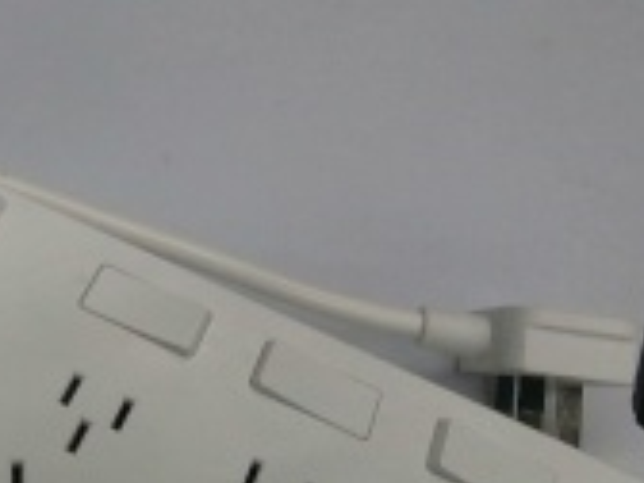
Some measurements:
the spot at pixel 546,40 z distance from camera: 0.345 m
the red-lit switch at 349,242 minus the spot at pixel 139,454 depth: No red-lit switch in this image
plug (x, y): 542,362
